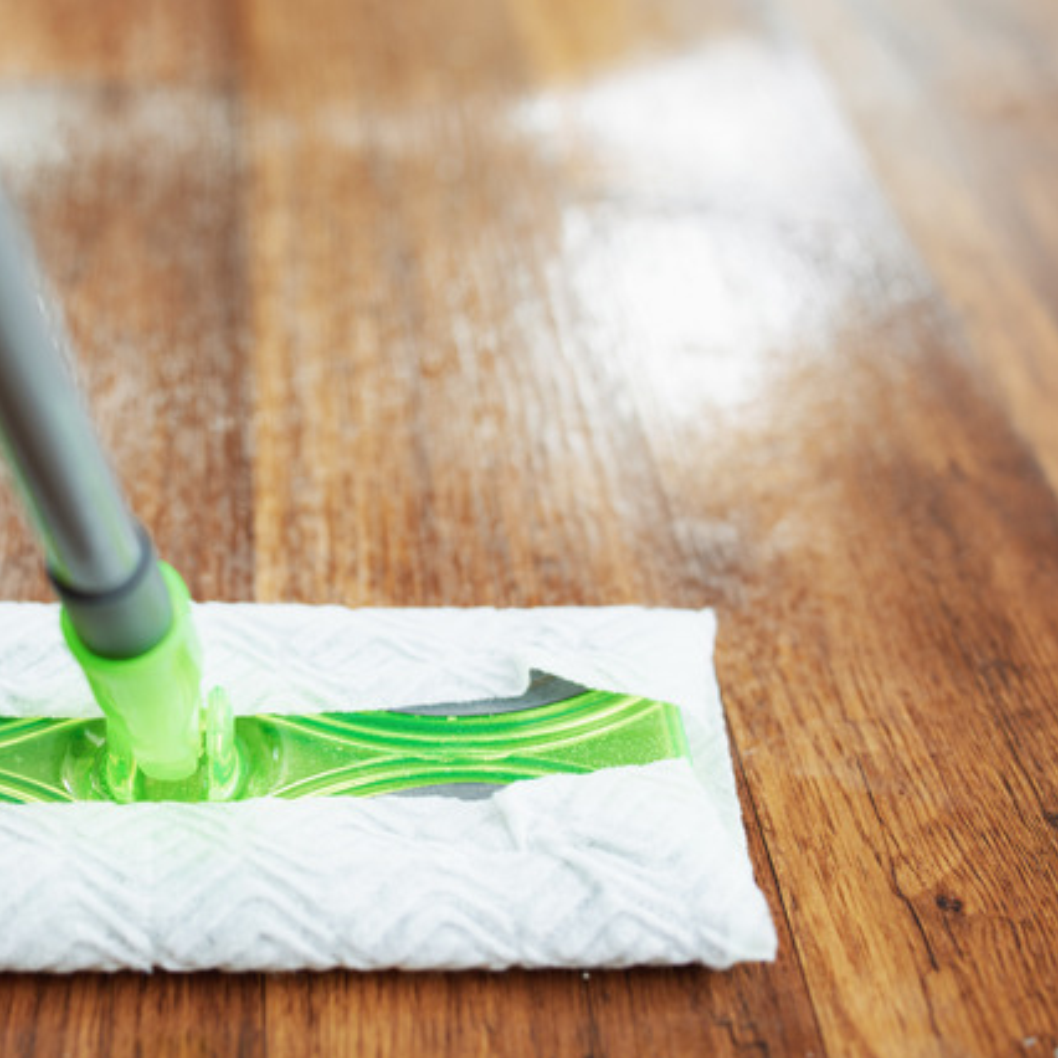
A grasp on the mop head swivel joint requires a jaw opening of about 0.028 m.
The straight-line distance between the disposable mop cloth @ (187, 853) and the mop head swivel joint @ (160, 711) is 0.036 m.
